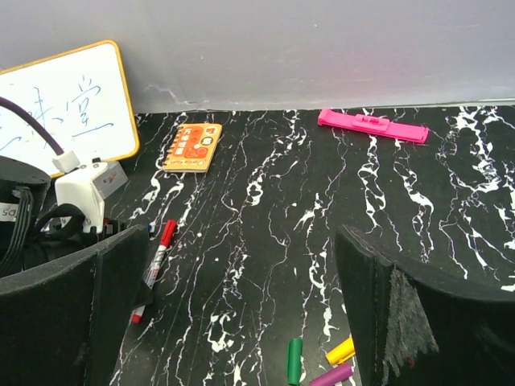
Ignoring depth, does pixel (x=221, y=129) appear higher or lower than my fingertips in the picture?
higher
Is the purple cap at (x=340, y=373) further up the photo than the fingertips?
no
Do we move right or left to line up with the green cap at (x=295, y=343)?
right
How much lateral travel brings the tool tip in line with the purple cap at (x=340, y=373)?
right 0.085 m
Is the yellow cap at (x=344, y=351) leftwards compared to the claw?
no
